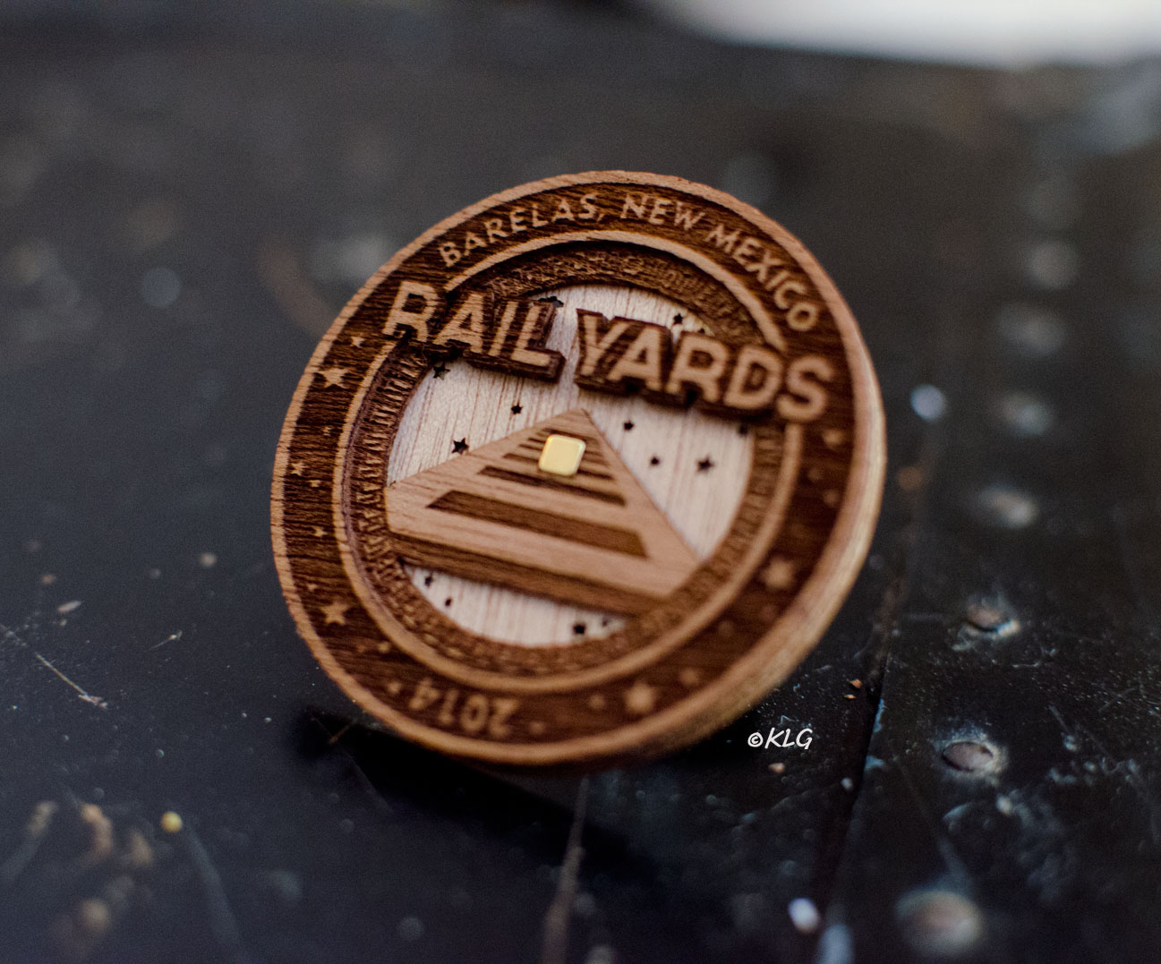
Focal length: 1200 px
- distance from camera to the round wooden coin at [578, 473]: 2.3 inches.
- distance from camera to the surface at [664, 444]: 2.3 inches.
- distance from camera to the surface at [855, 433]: 2.2 inches.
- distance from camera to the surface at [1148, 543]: 2.9 inches.
